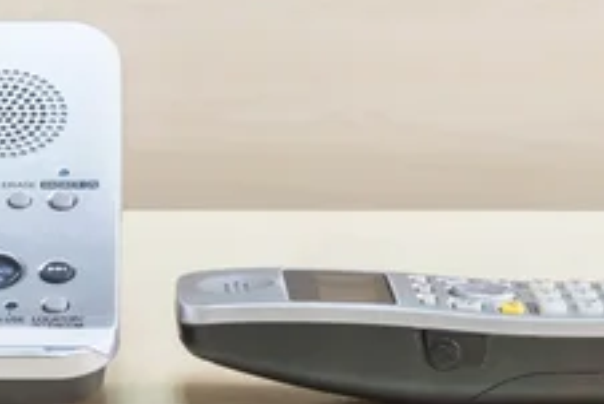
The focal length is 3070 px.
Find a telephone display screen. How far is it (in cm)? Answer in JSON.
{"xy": [338, 287], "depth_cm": 86.9}
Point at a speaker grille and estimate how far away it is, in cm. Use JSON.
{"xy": [4, 113], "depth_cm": 90.2}
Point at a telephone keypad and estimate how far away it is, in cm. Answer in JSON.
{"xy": [562, 295], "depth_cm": 86.6}
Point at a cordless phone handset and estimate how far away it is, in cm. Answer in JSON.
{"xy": [477, 338], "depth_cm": 85.1}
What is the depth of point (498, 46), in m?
1.087
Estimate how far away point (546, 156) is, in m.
1.097
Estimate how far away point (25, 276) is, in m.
0.860
